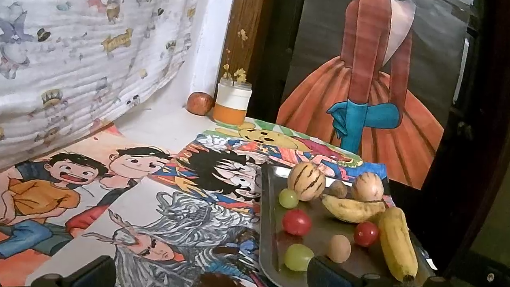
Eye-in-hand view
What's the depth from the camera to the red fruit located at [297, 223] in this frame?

30.2 centimeters

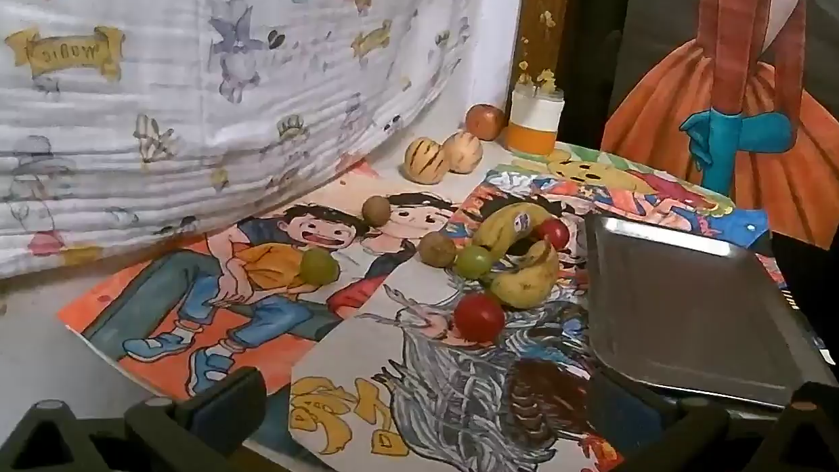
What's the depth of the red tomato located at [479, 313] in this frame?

30.2 centimeters

